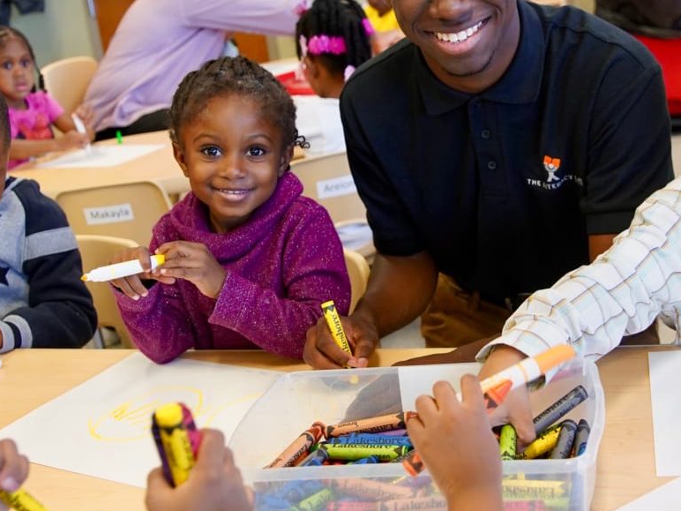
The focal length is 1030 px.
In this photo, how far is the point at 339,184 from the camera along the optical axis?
2.56 meters

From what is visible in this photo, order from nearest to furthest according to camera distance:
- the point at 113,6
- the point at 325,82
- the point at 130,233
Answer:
the point at 130,233 < the point at 325,82 < the point at 113,6

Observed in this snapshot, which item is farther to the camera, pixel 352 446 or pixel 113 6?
pixel 113 6

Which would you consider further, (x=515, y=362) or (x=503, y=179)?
(x=503, y=179)

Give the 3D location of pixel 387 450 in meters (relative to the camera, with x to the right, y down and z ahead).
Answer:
(0.05, 0.21, 1.09)

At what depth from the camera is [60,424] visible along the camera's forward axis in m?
1.38

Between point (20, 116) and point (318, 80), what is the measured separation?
1.15 meters

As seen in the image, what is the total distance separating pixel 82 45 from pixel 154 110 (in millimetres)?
2685

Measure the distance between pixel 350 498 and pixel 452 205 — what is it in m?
0.79

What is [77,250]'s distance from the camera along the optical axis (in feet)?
6.25

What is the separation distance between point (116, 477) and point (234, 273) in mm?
416

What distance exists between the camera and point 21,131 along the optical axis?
3.69m

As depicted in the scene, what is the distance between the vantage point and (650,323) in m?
1.40

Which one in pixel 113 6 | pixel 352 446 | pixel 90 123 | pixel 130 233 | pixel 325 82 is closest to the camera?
pixel 352 446

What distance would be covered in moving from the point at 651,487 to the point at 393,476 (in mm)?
274

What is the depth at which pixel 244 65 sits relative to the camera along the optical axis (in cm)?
165

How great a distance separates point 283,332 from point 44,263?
0.59m

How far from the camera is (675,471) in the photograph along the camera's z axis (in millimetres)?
1056

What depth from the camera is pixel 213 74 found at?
1614 mm

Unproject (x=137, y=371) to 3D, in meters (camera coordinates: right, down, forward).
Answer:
(-0.30, 0.17, 1.53)

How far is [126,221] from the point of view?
2.47 metres

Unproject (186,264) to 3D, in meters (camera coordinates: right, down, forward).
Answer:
(-0.21, 0.01, 1.43)

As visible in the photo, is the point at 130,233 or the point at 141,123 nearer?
the point at 130,233
